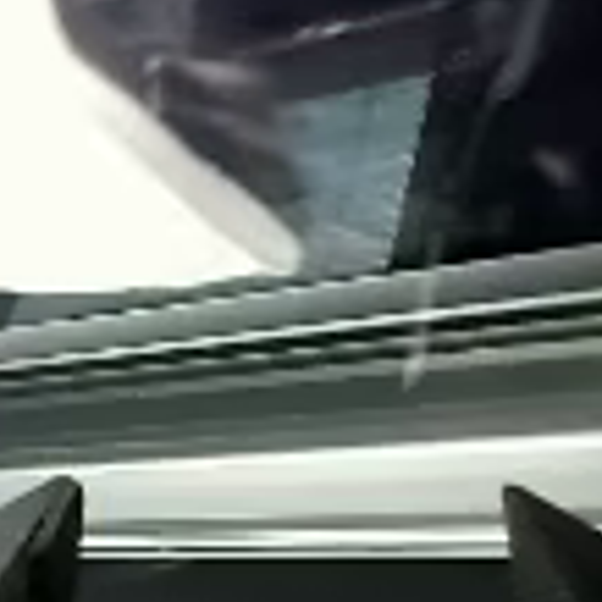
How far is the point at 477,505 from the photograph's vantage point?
26.6 cm

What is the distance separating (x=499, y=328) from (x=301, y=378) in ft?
0.144

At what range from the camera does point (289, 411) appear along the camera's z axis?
0.831 ft

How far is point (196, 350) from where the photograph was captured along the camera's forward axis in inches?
9.66

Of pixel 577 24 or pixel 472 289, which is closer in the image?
pixel 577 24

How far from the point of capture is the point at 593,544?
10.5 cm

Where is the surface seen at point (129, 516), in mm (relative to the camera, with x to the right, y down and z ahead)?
(-42, 53, 309)

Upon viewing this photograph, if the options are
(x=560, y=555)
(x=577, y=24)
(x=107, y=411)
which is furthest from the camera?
(x=107, y=411)

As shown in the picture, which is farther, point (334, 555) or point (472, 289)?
point (334, 555)

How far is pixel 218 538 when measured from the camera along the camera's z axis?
0.308 meters

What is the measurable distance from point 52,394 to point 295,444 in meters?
0.054

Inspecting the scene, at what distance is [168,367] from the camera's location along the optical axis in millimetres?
252

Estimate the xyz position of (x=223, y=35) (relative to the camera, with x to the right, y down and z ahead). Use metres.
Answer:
(-0.011, -0.037, 0.179)

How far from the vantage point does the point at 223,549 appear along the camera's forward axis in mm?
313

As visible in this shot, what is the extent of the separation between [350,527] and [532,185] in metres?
0.122

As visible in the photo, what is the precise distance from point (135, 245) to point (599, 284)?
3.12 inches

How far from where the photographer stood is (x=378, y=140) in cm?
18.9

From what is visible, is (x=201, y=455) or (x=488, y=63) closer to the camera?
(x=488, y=63)

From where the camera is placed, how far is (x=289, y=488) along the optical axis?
10.92 inches

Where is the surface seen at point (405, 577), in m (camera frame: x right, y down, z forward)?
(0.023, 0.061, 0.280)

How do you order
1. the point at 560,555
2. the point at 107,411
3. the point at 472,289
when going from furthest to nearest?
the point at 107,411
the point at 472,289
the point at 560,555

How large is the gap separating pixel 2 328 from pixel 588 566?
0.176m

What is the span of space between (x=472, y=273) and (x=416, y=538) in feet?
0.318
